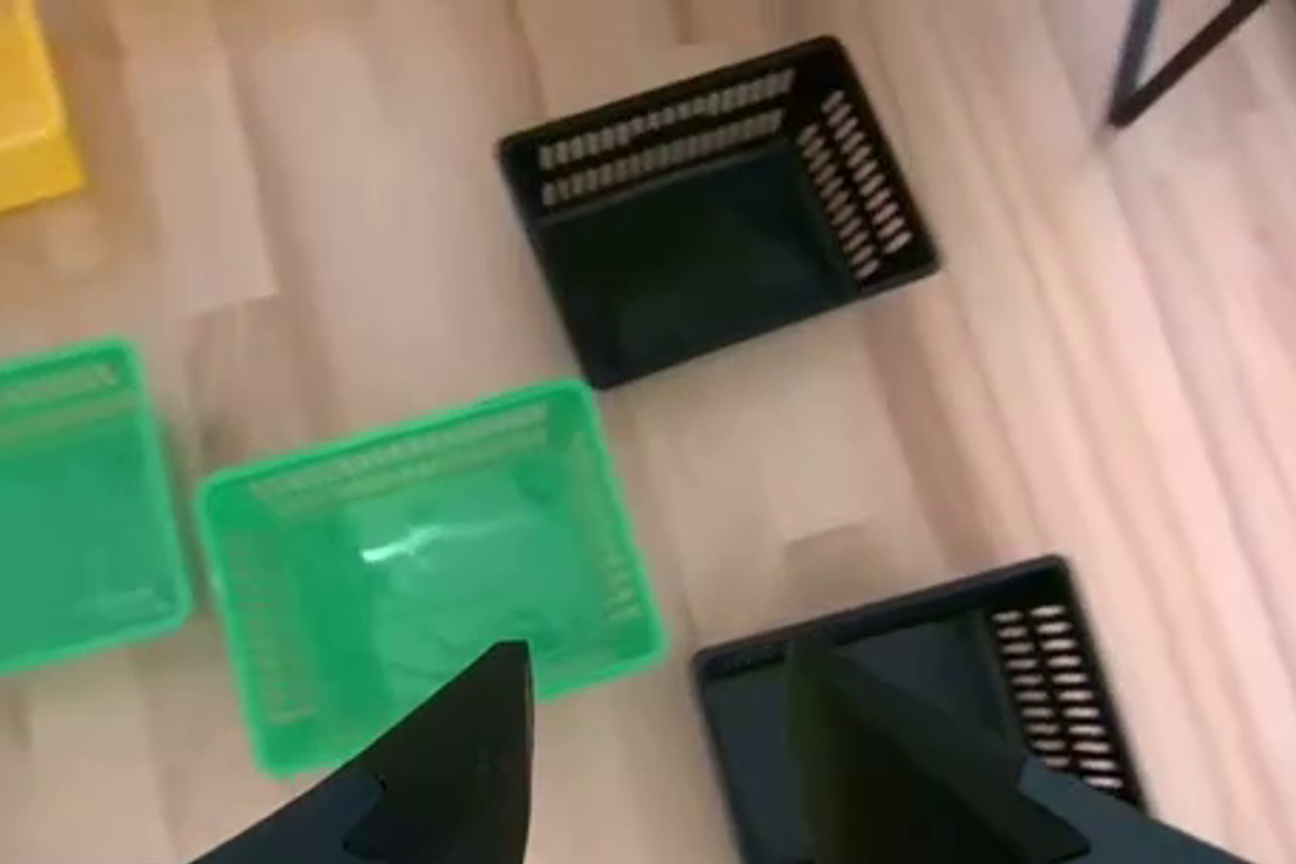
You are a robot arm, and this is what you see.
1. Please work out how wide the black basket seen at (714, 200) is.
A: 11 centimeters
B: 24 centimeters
A
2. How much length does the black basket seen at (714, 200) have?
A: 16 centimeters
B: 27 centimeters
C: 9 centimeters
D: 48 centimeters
A
